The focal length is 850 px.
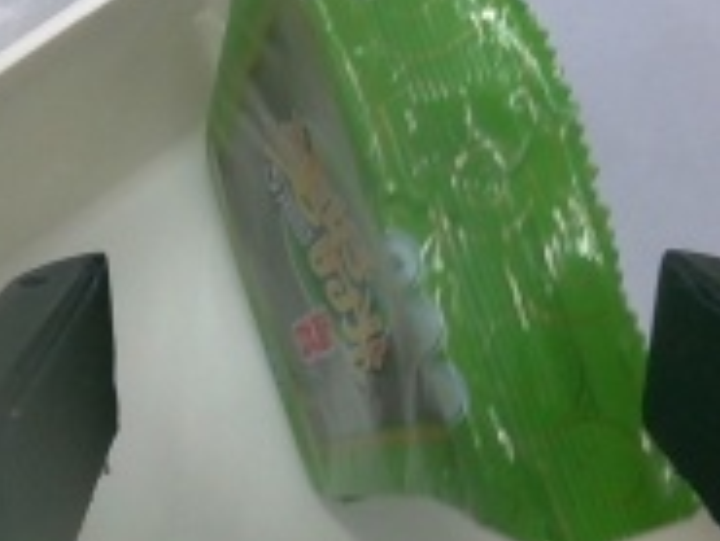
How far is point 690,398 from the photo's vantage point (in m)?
0.093

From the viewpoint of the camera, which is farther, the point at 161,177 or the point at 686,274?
the point at 161,177

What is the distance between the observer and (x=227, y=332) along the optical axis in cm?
24.6

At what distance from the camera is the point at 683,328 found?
0.309 feet

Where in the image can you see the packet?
(418, 177)

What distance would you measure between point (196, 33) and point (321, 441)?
0.107 metres

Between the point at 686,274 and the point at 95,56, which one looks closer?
the point at 686,274

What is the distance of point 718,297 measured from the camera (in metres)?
0.089

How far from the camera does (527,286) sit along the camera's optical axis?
0.124 m

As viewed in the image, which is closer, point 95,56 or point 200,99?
point 95,56

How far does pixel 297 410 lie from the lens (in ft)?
0.727

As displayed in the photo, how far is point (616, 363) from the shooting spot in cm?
11.1

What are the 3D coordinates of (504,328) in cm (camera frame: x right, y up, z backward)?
(2.1, -0.8, -12.5)

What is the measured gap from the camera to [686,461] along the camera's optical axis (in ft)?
0.309

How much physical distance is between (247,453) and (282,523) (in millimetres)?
22

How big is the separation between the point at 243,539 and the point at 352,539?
30 millimetres

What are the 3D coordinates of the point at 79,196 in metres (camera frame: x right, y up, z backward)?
(-0.083, 0.022, -0.245)

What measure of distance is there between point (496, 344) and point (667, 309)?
0.105 ft
